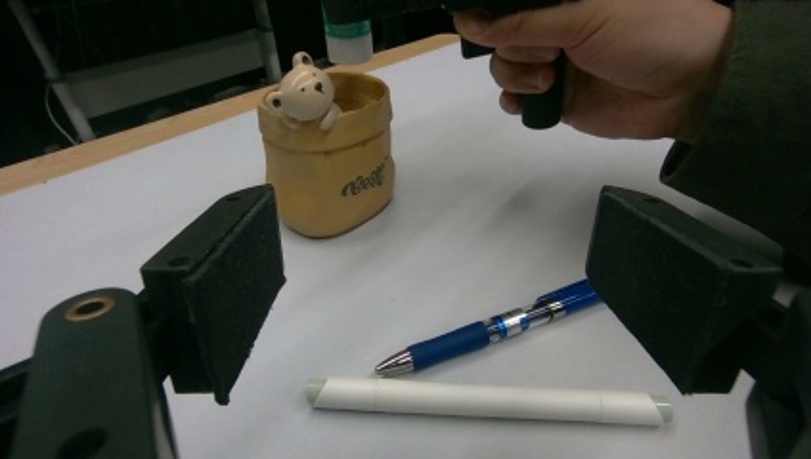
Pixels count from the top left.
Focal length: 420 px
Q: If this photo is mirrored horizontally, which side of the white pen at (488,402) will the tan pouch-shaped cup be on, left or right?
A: right
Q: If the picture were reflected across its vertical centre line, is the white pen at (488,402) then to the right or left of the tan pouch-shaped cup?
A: left
